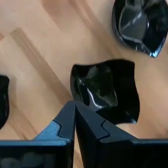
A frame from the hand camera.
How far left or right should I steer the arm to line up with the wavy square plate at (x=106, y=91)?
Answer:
right: 2.1 inches
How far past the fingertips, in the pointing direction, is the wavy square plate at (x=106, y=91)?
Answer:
4.5 inches
